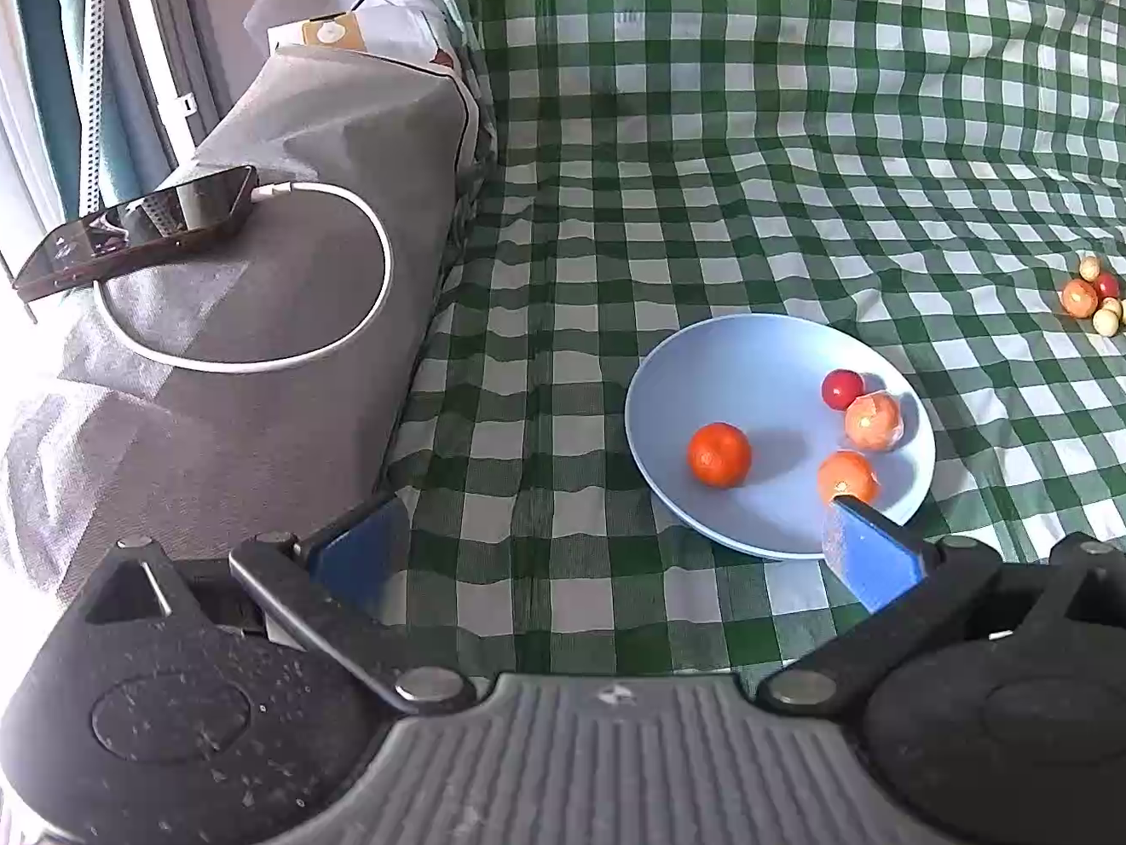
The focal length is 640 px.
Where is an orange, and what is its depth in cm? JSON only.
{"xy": [719, 449], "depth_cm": 34.4}
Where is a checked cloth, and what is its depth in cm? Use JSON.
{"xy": [847, 68], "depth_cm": 62.3}
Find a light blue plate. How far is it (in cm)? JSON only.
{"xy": [753, 373], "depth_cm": 41.8}
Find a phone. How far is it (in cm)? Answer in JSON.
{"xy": [160, 226], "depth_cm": 25.9}
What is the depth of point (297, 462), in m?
0.246
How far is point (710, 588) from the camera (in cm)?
31.0
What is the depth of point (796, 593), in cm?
30.8
